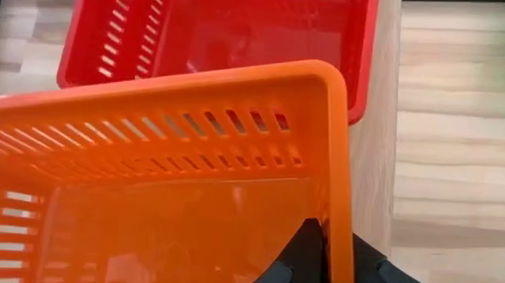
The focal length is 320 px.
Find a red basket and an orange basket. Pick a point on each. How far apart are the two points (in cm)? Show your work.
Red basket: pixel (142, 35), depth ≈ 20.9 cm
Orange basket: pixel (153, 179), depth ≈ 16.5 cm
Gap across the image ≈ 9.7 cm
Depth gap = 20.9 − 16.5 = 4.4 cm
Total distance = √(gap across the image² + depth gap²) = √(9.7² + 4.4²) = 10.7 cm
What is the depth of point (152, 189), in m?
0.166
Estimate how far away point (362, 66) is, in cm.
16.0
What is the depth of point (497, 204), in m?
0.329
